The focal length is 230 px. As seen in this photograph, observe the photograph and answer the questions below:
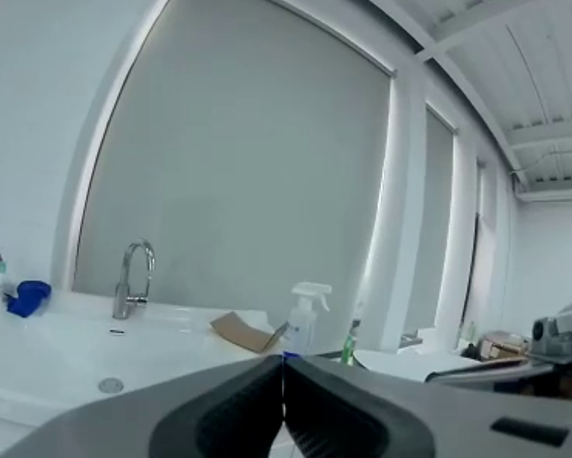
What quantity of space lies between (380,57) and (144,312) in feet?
7.202

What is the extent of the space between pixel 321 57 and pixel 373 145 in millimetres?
678

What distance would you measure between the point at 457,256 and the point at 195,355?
237.8 cm

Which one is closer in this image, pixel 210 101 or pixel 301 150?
pixel 210 101

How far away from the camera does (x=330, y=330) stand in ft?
4.445

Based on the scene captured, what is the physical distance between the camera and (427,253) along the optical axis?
6.074ft

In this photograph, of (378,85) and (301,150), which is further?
(378,85)

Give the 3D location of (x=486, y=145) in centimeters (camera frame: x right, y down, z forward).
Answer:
(242.3, -104.8, 224.5)

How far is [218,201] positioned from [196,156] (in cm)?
22.1

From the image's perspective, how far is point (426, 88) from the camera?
1.594 metres

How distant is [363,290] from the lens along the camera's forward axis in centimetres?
147.4

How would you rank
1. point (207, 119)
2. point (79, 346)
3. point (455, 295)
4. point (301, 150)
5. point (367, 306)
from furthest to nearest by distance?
point (455, 295), point (367, 306), point (301, 150), point (207, 119), point (79, 346)

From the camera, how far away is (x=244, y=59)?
3.513 ft

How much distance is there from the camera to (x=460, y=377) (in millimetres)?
135

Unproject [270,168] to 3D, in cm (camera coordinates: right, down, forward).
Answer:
(-7.7, -30.3, 114.9)

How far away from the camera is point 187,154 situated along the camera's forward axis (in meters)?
0.952

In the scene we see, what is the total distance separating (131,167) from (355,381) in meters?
1.059

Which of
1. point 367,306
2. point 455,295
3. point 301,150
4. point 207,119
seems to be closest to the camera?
point 207,119

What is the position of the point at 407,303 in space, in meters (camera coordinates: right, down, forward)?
(0.819, 0.489, 1.406)

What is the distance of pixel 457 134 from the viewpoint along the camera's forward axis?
214.8cm

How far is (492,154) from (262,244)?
126.04 inches

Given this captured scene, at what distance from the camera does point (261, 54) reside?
1115 mm
